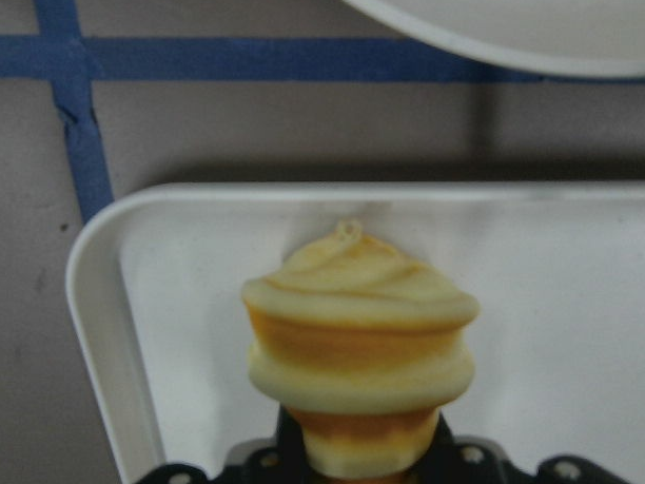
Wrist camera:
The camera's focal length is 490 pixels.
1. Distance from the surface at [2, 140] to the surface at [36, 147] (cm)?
Around 0.9 centimeters.
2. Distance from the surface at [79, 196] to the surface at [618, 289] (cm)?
Around 15.5 centimeters.
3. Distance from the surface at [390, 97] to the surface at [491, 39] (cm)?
Around 3.2 centimeters.
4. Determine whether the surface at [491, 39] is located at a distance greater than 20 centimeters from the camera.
no
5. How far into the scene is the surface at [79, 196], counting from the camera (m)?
It's 0.134 meters away.
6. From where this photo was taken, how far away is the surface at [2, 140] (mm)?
Estimated at 128 millimeters.
